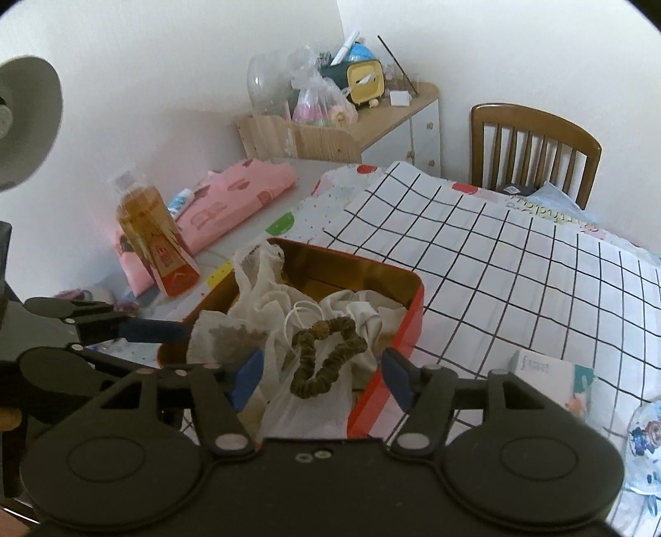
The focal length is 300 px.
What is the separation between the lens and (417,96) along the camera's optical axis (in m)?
0.832

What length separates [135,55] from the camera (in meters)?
0.419

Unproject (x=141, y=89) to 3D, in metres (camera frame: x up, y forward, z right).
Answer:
(0.408, 0.472, -0.385)

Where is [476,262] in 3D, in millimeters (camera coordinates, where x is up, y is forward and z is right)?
(23, 329, 179)

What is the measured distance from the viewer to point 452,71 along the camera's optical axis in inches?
31.03

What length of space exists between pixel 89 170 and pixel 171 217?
323 millimetres

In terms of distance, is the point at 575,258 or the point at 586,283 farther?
the point at 575,258

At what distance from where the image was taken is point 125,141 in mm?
496

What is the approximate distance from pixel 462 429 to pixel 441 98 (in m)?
1.064

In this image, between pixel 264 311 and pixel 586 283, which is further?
pixel 586 283

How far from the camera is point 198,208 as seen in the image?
1.806 feet

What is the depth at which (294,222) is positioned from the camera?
45.9 cm

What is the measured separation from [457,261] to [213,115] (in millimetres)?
650

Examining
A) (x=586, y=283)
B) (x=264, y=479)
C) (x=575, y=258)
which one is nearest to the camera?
(x=264, y=479)

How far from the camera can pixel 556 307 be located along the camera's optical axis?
26.0cm

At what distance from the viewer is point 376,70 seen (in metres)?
0.758

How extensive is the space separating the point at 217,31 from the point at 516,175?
3.305 feet
